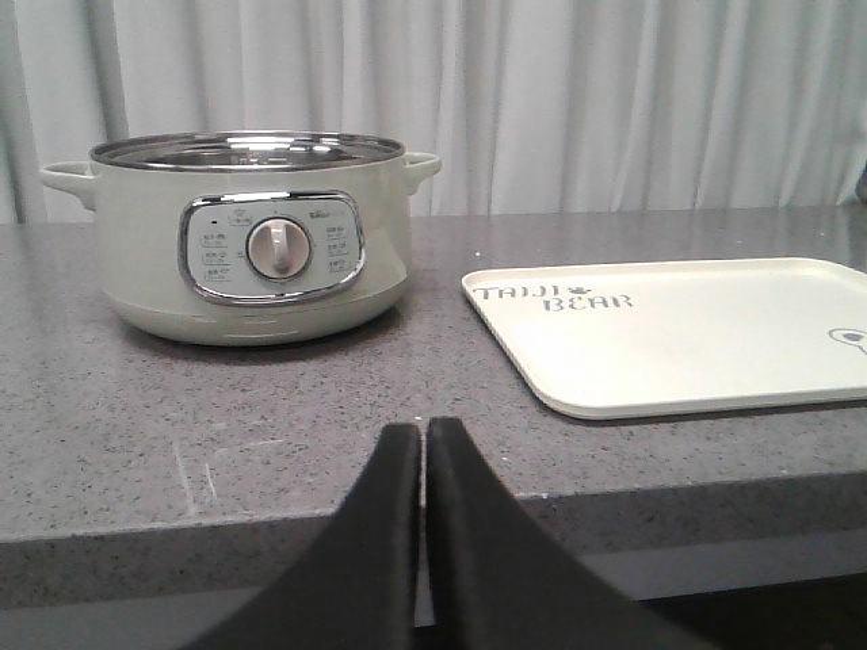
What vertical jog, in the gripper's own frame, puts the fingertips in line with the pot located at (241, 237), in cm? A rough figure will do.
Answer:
Down 5 cm
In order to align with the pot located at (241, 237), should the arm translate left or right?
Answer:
Left
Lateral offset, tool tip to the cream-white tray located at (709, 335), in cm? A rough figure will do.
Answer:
Right 23 cm
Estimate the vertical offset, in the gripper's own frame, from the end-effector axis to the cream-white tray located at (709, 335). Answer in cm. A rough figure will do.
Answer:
Down 14 cm
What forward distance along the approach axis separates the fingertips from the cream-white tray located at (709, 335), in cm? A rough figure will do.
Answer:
36 cm
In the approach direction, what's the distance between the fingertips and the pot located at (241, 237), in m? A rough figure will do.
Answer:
0.31 m
